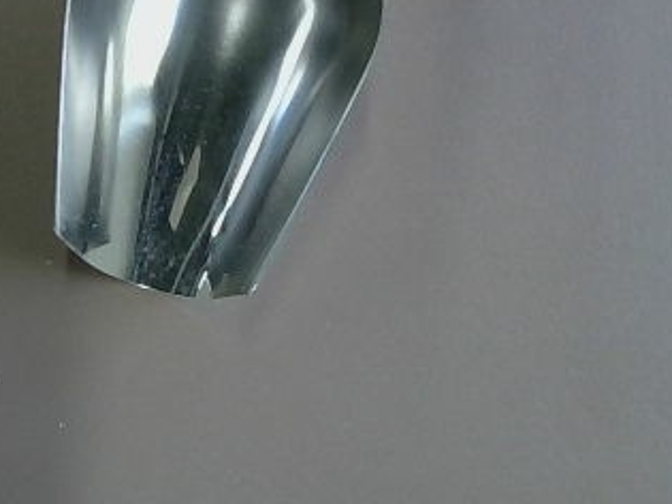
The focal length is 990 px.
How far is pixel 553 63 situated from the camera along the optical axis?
0.344 m

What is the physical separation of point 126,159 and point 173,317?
5.9 cm

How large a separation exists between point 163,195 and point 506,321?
0.125m

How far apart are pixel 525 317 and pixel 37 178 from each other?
0.174 m

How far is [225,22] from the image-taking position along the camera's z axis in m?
0.307

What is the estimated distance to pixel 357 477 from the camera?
0.346 metres

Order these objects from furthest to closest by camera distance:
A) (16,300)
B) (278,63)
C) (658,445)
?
(658,445) > (16,300) > (278,63)

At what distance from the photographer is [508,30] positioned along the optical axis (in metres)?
0.341

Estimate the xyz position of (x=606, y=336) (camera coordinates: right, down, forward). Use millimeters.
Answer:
(92, 28, 351)

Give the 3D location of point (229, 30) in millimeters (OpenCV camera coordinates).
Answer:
(-34, -70, 308)

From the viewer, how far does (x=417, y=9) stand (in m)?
0.338

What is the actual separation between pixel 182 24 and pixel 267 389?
0.416ft

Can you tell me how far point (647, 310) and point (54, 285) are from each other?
203 millimetres

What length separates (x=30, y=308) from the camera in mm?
331

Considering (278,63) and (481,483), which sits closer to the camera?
(278,63)

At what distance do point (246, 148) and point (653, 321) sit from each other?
15.3cm

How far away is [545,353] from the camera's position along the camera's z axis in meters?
0.350

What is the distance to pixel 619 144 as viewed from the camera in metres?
0.348

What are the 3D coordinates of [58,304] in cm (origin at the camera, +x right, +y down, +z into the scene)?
(-9.5, 1.8, 33.2)

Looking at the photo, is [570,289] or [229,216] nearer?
[229,216]

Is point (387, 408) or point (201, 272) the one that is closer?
point (201, 272)

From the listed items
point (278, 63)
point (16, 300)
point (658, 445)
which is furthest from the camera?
point (658, 445)

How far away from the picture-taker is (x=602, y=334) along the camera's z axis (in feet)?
1.152
